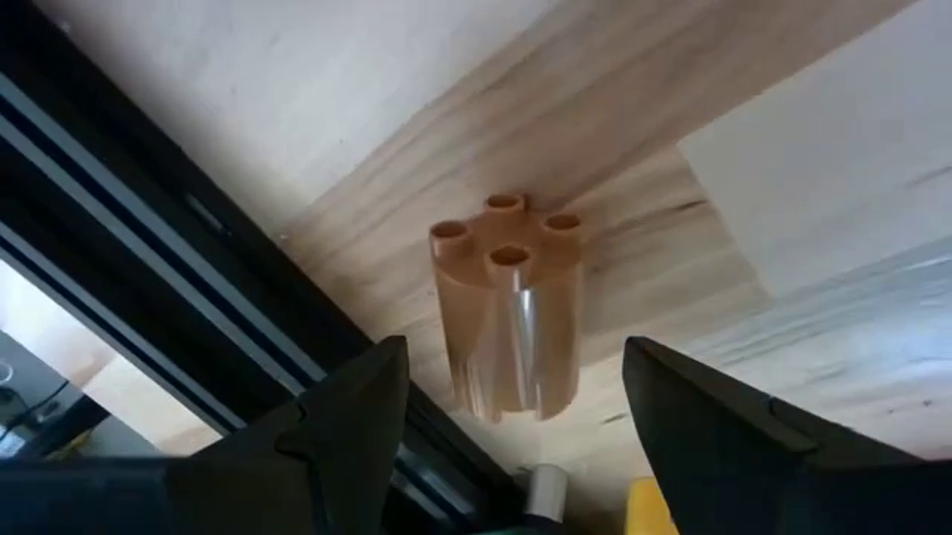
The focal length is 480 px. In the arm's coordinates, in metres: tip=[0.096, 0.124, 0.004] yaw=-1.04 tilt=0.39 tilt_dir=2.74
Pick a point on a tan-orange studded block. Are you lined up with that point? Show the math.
Tan-orange studded block: pixel (506, 303)
Going straight down, the gripper lands at: (523, 355)
Error right in the image ≈ -0.003 m
Error up in the image ≈ 0.021 m
Image right, in the arm's axes = (cos(yaw), sin(yaw)) = (cos(-1.04), sin(-1.04)) = (0.506, -0.862)
Image up, in the arm's axes = (-sin(yaw), cos(yaw)) = (0.862, 0.506)
Move = error right × image right + error up × image up = -0.003 × (0.506, -0.862) + 0.021 × (0.862, 0.506) = (0.017, 0.013) m
Target = tip + move = (0.096, 0.124) + (0.017, 0.013) = (0.113, 0.137) m
Length of the move = √(0.017² + 0.013²) = 0.021 m
Lined up (within 0.02 m)? 0.021 ≥ 0.02, so no
